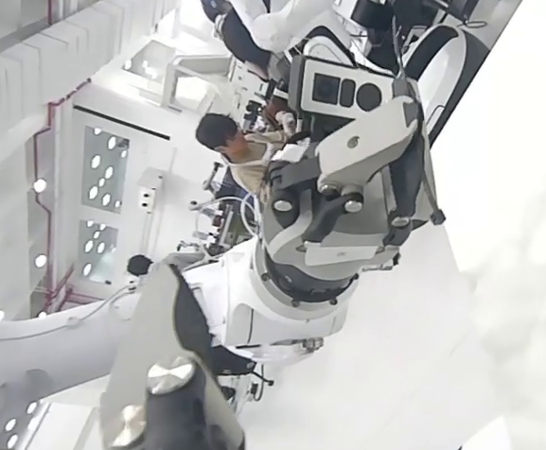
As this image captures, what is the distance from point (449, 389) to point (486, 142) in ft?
4.568

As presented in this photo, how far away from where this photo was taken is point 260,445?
14.770 ft

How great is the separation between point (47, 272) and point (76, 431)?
79.29 inches

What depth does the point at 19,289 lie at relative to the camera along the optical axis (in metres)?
6.745

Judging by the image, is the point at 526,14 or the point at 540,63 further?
the point at 526,14

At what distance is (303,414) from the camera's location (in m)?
3.176

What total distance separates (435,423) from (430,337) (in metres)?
0.362

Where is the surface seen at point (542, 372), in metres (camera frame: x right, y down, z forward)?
(0.180, 0.100, 0.245)

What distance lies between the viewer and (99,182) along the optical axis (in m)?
6.192

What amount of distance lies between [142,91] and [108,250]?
6.862 feet

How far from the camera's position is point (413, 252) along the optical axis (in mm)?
2113

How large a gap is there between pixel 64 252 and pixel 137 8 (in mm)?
3249

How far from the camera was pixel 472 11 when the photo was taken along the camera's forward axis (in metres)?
1.940

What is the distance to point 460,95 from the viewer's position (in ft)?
4.873

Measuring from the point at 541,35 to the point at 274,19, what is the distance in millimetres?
1167

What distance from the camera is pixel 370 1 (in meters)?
2.397

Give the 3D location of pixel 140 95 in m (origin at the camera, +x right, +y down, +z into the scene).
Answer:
(-1.466, -1.578, 6.008)

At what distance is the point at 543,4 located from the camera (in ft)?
1.215

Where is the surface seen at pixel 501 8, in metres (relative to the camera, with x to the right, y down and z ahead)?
(0.995, -0.964, 1.694)
